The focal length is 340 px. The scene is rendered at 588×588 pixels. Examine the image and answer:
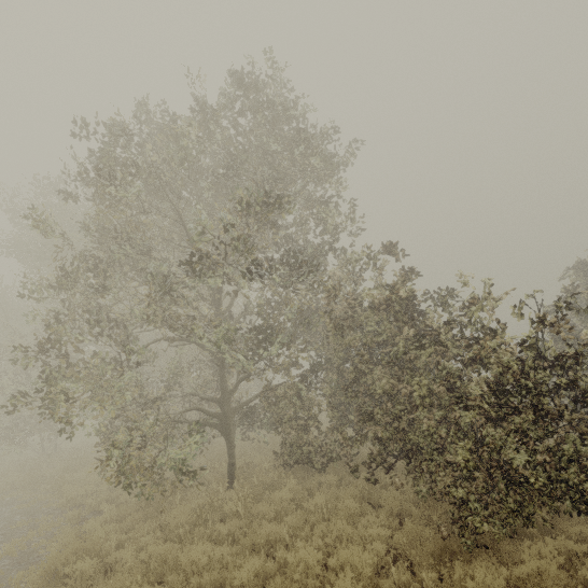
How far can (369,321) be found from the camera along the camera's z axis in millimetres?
8509

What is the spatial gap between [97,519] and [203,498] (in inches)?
109

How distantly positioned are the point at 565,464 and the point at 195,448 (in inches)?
260

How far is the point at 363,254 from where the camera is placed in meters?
8.86

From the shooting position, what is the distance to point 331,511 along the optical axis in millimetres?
7925

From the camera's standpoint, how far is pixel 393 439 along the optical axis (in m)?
7.51

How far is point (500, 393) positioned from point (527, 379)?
884mm

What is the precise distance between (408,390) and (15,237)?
19842 mm

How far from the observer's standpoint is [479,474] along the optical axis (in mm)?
5267

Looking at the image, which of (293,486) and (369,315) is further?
(293,486)

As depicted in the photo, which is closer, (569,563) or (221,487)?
(569,563)

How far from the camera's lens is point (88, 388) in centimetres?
853

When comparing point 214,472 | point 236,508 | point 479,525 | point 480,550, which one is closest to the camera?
point 479,525

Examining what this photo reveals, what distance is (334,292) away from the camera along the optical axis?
795 centimetres

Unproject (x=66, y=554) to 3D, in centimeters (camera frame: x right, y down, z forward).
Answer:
(-449, 513, 650)

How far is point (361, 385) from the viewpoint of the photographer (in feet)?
29.5

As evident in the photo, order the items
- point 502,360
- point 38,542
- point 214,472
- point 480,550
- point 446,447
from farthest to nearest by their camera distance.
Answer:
point 214,472 > point 38,542 > point 446,447 > point 480,550 > point 502,360

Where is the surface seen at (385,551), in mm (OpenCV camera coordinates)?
(1588, 4501, 5798)

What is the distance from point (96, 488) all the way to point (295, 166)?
13.6 metres

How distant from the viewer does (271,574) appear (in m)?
5.48

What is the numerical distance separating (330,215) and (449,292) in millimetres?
3991

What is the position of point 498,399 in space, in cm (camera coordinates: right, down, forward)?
(352, 182, 590)
